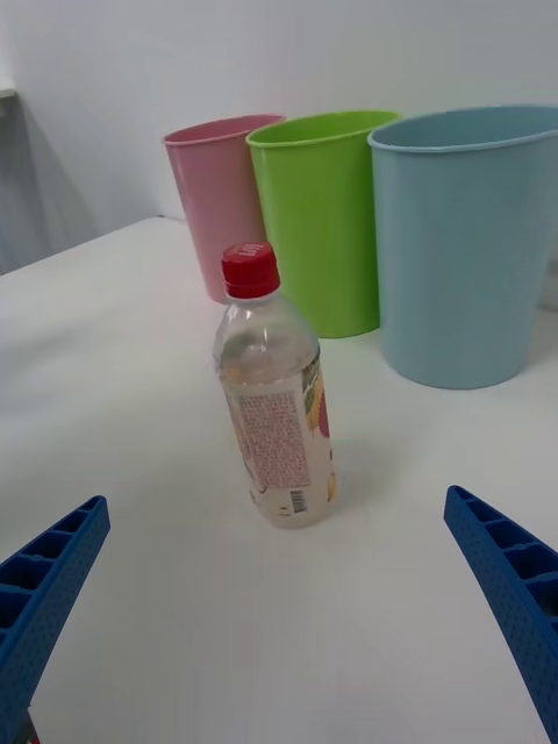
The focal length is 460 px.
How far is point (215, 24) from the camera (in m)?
0.705
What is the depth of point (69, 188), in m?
1.465
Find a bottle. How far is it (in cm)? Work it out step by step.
Position in the image: (276, 388)
Edges: (225, 393), (322, 376)
Apparent span = √((322 − 225)² + (393 − 376)²) = 98 px
Physical span ≈ 6.2 cm
Depth = focal length × physical span / apparent span = 460 × 6.2 / 98 = 29.1 cm
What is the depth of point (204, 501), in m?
0.379
